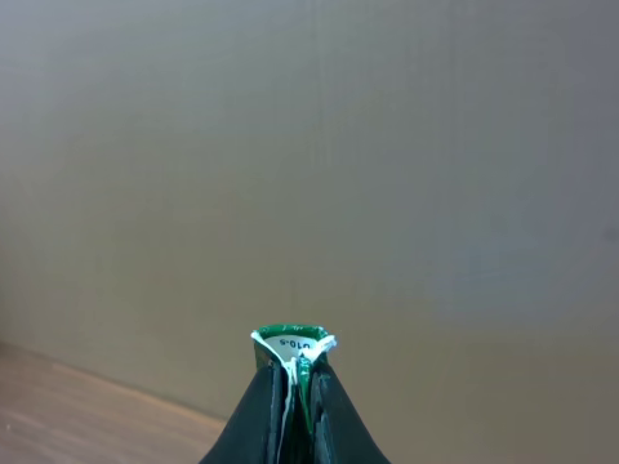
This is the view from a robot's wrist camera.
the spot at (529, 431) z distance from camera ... 27.0 cm
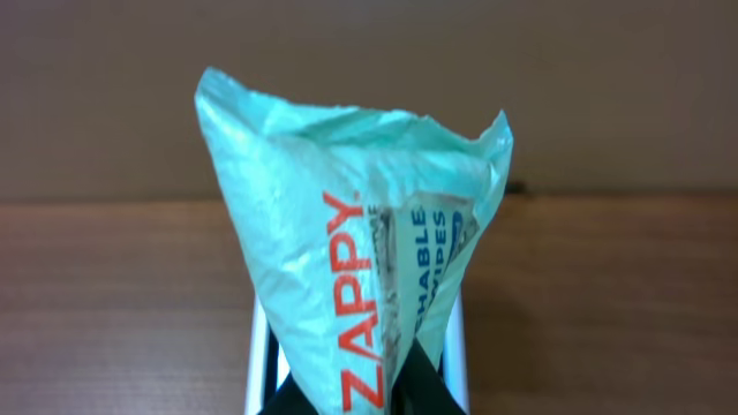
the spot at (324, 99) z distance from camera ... 22.4 cm
